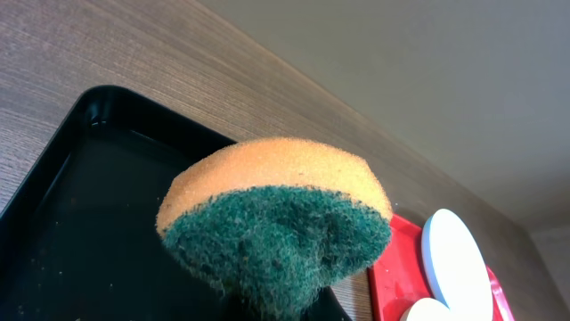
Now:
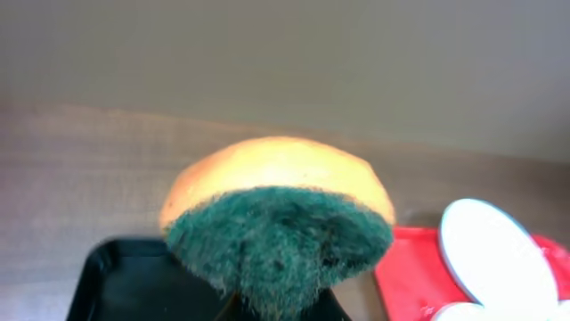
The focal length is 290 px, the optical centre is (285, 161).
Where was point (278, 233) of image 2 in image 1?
moved
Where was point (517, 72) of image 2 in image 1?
[528, 117]
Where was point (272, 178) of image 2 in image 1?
moved
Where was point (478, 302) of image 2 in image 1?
[442, 305]
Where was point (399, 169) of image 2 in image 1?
[396, 164]
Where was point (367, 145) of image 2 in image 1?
[375, 129]
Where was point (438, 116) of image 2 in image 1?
[446, 129]
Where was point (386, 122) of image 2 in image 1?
[401, 114]
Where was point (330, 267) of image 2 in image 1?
on the gripper
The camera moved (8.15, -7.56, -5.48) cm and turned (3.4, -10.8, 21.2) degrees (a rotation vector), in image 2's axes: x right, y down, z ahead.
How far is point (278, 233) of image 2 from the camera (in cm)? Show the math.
Match in image 1: it moved, so can't triangulate
Depth ≈ 6.8 cm
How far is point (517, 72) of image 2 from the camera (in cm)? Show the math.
Match in image 1: (528, 117)
Lens distortion: small
Corrected for the turn = (528, 117) rotated by (-3.4, 10.8, -21.2) degrees = (594, 17)
Disparity in x = 594 − 517 = 77 px
Pixels from centre = 594 − 285 = 309 px
Depth = (focal length × move right − pixels from centre × move ahead) ÷ disparity = (290 × 8.15 − 309 × (-5.48)) ÷ 77 = (2363.5 − (-1693.32)) ÷ 77 = 4056.82 ÷ 77 = 52.7 cm
